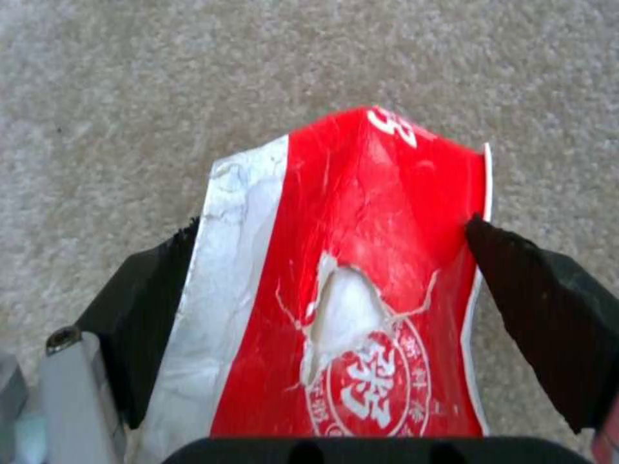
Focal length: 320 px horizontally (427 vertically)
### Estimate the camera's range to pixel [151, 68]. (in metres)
Roughly 0.17 m.

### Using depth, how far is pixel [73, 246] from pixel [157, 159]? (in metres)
Roughly 0.05 m.

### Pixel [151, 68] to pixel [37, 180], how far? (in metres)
Roughly 0.07 m.

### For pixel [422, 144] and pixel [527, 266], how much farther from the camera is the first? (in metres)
Roughly 0.03 m.

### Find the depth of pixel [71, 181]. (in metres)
Roughly 0.16 m.

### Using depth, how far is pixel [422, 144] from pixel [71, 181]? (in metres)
Roughly 0.17 m.

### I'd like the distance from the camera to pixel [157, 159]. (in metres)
Roughly 0.16 m.

